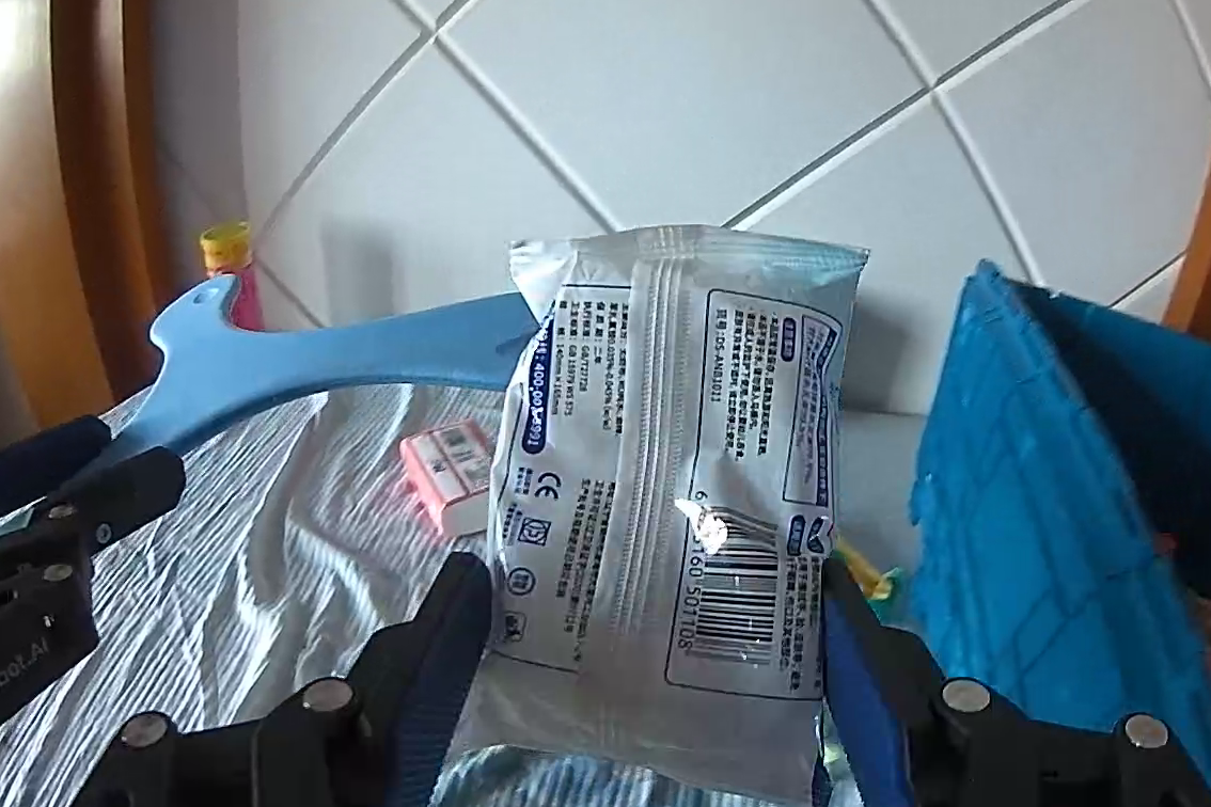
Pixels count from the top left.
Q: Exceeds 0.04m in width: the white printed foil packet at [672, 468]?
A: Yes
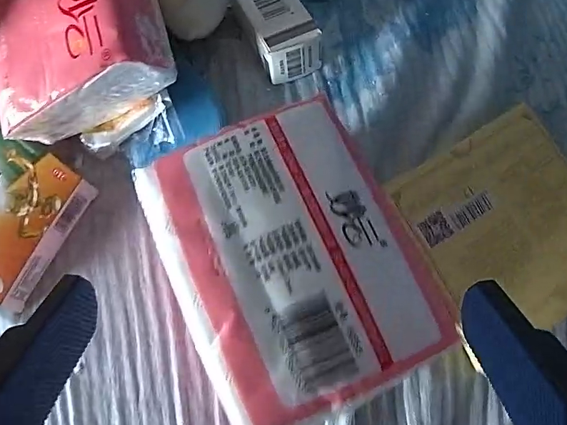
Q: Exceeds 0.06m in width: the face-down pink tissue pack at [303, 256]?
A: Yes
